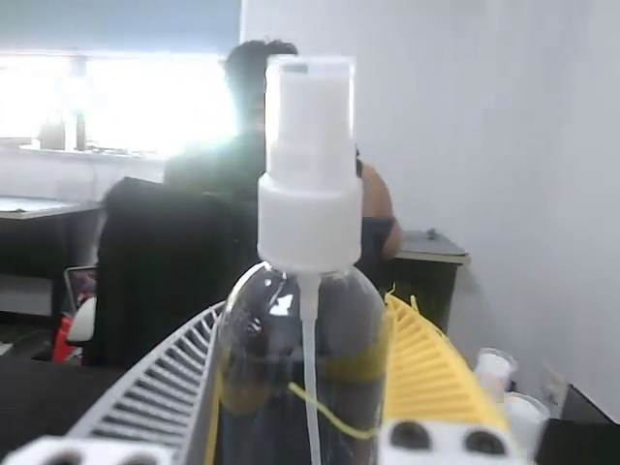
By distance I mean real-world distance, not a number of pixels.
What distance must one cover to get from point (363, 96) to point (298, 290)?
6.042ft

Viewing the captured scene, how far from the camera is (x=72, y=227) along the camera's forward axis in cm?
201.5

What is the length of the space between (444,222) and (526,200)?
28.8 cm

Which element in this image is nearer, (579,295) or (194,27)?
(579,295)

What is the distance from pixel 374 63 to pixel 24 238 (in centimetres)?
166.8

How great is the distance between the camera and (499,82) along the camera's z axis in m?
1.559

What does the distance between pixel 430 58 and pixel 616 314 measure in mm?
1130

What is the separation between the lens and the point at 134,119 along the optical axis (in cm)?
237.6

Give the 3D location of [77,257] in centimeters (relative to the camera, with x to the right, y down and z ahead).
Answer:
(-102.2, 13.8, 203.1)

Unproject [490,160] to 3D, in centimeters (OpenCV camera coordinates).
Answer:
(67.4, -23.5, 154.8)

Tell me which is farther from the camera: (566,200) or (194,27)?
(194,27)

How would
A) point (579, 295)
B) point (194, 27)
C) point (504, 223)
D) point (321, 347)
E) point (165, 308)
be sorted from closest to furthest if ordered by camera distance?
point (321, 347) → point (165, 308) → point (579, 295) → point (504, 223) → point (194, 27)

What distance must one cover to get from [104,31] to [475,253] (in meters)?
2.162

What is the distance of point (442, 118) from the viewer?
1676 mm

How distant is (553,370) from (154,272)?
1.181 meters

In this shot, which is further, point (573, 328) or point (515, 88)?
point (515, 88)

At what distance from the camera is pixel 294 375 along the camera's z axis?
99mm

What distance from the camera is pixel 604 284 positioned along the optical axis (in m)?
1.069

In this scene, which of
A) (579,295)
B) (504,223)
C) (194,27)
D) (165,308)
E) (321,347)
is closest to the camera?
(321,347)

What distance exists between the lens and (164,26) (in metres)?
2.326

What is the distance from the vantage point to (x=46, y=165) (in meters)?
2.284

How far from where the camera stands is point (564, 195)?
1282 millimetres

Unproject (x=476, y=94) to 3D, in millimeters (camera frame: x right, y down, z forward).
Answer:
(648, -485, 1610)
